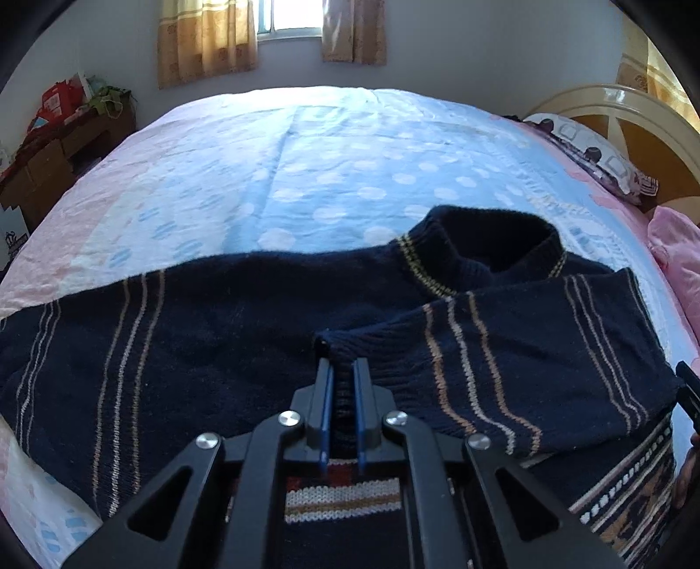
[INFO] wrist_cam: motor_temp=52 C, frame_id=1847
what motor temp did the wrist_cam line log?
52 C

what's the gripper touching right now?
cuff of a dark knit sweater sleeve

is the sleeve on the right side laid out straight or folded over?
folded over the body

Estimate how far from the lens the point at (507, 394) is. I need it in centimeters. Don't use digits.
thirteen centimetres

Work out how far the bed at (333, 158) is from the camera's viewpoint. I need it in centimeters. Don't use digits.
thirty-two centimetres

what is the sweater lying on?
The sweater is lying on the bed, on top of a light blue and pink bedsheet.

